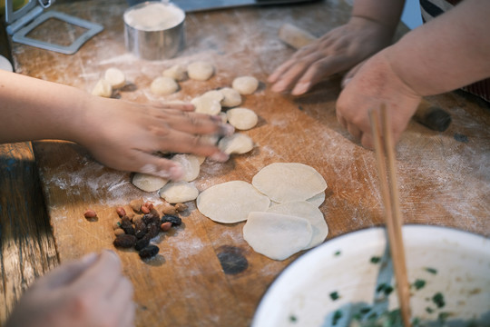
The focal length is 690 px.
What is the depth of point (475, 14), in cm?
72.5
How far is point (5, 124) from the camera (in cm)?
79.5
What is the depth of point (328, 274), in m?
0.638
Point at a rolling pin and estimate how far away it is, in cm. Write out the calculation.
Position in the image: (424, 107)
Opposite edges: (280, 27), (447, 125)
Size in pixels = √((447 - 280)² + (125 - 27)²) = 194 px
True size ≈ 25.0 cm
Distance = focal length · true size / size in pixels = 690 · 25.0 / 194 = 88.9 cm
